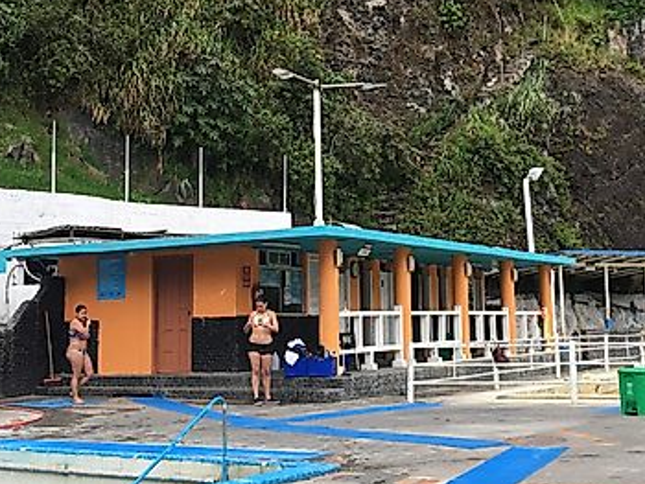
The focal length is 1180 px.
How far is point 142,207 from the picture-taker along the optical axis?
93.1 ft

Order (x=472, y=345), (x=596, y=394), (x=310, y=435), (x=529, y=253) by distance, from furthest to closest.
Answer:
(x=529, y=253) → (x=472, y=345) → (x=596, y=394) → (x=310, y=435)

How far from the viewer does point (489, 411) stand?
17839 mm

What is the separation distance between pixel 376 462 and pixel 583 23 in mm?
30317

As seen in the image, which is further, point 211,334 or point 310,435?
point 211,334

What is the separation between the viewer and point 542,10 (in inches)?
1535

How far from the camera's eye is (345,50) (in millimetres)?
34625

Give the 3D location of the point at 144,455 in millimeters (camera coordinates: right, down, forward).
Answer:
(-1780, 2133, 12346)

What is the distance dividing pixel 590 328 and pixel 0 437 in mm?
22711

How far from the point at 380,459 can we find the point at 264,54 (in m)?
21.6

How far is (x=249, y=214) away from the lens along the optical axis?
30.0 m

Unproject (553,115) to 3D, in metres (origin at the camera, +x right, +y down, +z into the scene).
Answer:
(7.08, -3.88, 35.58)

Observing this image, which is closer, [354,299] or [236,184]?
[354,299]

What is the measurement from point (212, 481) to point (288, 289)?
1209 centimetres

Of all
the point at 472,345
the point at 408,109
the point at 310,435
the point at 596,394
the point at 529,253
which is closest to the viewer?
the point at 310,435

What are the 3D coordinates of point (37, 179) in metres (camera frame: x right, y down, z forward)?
(-6.75, -1.53, 28.56)

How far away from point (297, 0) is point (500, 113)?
695cm

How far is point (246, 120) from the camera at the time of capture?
3138 cm

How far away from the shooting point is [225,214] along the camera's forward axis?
97.1 feet

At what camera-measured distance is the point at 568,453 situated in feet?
40.4

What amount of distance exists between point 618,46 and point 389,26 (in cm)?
887

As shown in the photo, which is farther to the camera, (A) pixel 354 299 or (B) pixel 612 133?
(B) pixel 612 133

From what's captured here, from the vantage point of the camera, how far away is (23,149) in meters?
29.0
